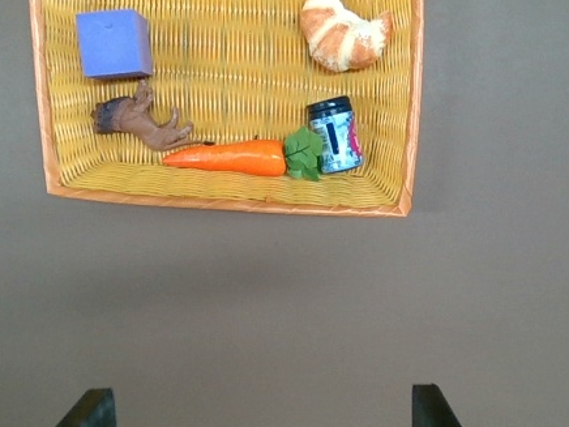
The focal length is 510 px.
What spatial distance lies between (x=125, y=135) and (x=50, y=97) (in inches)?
3.51

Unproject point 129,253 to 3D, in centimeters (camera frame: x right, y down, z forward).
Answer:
(-18.7, 4.9, 61.9)

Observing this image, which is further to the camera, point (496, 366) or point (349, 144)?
point (496, 366)

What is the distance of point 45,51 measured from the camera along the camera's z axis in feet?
1.703

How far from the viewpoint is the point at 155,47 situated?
0.573 m

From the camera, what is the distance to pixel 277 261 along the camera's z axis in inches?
24.21

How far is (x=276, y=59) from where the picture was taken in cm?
57.3

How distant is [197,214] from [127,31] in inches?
8.49

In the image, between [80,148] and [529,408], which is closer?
[80,148]

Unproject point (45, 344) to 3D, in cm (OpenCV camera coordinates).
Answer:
(-30.1, 16.4, 64.2)

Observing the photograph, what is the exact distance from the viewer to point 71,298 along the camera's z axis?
0.631 metres

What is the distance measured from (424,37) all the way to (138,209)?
0.388 metres

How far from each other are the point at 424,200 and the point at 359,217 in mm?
80

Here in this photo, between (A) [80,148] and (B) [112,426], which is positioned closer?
(B) [112,426]

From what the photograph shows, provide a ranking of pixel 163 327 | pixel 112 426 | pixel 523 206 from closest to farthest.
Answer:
pixel 112 426 → pixel 523 206 → pixel 163 327

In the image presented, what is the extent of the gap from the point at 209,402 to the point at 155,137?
0.339 m

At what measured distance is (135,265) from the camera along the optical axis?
62.1cm

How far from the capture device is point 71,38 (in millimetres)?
546

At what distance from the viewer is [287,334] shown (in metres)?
0.630

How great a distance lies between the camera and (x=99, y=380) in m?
0.647

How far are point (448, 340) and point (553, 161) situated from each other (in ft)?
0.822

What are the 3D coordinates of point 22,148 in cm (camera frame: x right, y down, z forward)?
(-30.9, -7.7, 60.2)

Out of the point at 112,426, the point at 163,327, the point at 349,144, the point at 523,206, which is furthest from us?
the point at 163,327
